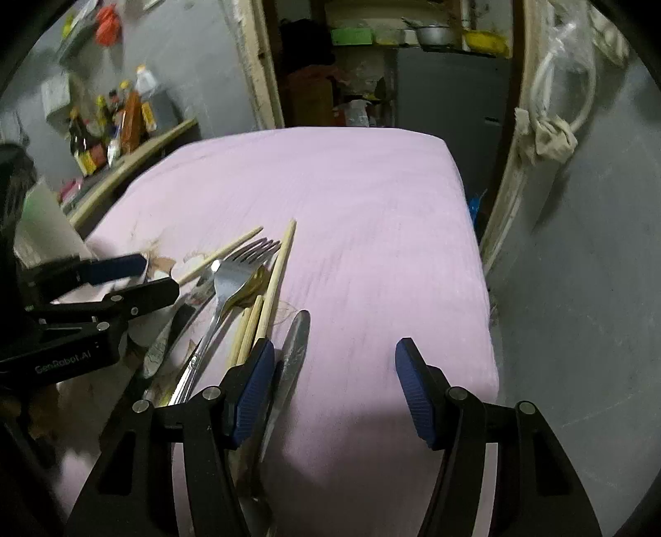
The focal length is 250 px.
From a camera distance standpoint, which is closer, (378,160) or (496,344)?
(378,160)

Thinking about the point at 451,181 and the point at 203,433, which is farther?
the point at 451,181

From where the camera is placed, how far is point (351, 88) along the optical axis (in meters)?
1.351

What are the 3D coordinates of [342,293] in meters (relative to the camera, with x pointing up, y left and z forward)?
(-0.009, -0.006, 0.145)

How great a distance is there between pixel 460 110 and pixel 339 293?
98.5 cm

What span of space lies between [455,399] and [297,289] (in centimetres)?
10.6

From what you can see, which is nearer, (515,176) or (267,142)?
(267,142)

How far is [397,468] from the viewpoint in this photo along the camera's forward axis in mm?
84

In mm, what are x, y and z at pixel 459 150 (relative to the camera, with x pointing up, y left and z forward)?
(523, -523, 853)

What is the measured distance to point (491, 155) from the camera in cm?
83.3

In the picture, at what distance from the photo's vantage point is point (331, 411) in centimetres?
10.5

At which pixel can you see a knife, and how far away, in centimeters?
[293,351], 12.5 centimeters

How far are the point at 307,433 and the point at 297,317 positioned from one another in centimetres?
6.3

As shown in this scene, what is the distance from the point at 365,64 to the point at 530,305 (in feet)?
5.535

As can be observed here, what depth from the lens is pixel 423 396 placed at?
0.078 m

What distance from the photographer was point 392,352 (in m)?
0.121

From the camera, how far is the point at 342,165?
0.235 m

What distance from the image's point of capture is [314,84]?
112.9cm
